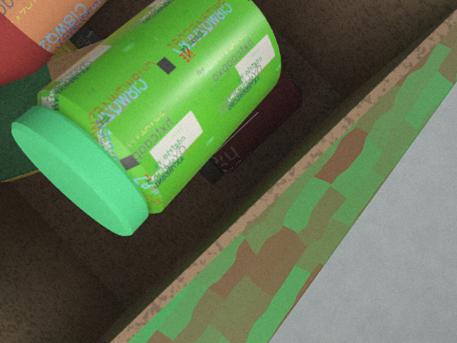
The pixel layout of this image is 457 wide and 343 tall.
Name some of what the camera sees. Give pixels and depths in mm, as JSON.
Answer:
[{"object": "jar", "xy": [150, 106], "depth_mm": 177}]

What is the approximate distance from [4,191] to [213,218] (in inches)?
7.50

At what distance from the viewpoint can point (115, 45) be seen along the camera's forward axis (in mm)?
189

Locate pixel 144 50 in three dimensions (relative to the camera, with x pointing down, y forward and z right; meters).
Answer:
(-0.053, 0.185, -0.037)

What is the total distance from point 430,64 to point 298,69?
131mm

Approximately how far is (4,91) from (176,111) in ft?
0.591

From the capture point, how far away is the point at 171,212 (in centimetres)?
40.5

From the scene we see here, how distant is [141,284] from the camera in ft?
1.314

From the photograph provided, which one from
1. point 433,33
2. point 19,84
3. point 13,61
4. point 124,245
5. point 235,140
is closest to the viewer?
point 433,33

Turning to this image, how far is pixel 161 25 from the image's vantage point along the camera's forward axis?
19.3cm

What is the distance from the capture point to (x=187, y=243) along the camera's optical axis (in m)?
0.403

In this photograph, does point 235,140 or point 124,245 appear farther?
point 124,245

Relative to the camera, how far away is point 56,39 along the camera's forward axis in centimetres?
26.2

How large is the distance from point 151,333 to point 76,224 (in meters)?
0.126

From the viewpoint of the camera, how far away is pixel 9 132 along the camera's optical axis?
29.8cm

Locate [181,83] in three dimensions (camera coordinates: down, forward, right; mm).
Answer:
(-39, 185, -21)

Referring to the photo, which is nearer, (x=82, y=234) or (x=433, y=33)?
(x=433, y=33)

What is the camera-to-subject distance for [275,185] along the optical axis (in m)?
0.189
